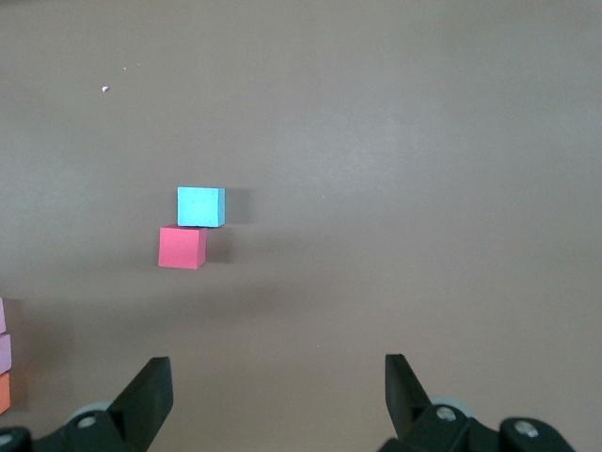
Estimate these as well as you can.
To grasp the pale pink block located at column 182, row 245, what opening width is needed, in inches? About 2.7 inches across.
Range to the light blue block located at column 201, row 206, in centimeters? Roughly 54.7 centimeters.
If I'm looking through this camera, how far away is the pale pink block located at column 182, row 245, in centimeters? That's 55.1 centimeters.
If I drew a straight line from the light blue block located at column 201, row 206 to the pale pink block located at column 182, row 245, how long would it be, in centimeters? My estimate is 6.6 centimeters.
